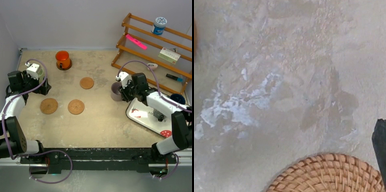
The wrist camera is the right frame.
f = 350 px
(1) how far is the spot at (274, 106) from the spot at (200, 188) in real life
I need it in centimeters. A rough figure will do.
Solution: 8 centimeters
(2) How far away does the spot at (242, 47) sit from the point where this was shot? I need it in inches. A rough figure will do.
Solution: 11 inches
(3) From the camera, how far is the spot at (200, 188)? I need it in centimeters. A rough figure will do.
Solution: 26 centimeters
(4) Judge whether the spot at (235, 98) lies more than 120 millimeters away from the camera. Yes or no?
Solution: yes
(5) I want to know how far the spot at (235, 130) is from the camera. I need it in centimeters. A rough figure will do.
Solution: 26 centimeters
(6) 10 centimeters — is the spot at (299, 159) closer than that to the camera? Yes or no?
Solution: no
